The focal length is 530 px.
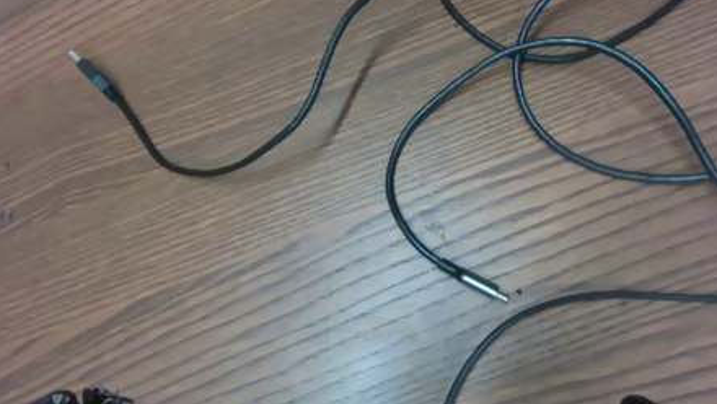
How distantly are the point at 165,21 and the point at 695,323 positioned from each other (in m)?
0.391

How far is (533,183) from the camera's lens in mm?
311

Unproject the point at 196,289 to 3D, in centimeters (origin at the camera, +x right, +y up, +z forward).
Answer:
(-10.4, -5.6, 33.6)

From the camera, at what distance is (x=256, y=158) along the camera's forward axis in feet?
1.146

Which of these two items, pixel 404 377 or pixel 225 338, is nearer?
pixel 404 377

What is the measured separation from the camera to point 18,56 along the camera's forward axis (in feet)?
1.343

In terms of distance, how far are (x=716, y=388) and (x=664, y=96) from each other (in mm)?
156

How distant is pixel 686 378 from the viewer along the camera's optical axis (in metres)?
0.272

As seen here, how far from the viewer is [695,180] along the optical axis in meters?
0.293

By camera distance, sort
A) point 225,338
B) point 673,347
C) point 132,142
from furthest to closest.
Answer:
point 132,142 → point 225,338 → point 673,347

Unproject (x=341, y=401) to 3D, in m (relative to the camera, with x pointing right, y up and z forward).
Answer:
(-0.010, -0.116, 0.303)

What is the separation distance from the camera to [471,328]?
0.980 feet

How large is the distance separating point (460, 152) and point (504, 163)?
27 mm

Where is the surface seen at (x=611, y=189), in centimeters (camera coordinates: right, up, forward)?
(14.5, 0.7, 30.2)

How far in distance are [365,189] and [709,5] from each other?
0.758 ft

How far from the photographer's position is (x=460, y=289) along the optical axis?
305mm

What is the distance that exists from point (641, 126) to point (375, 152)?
0.156 metres

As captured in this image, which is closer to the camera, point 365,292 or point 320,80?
point 365,292

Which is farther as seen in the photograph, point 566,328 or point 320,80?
point 320,80

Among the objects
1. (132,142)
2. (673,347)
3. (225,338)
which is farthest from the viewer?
(132,142)

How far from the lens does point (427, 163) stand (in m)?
0.326

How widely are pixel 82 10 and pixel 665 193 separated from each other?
0.423 meters

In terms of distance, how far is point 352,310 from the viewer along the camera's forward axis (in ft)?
1.030
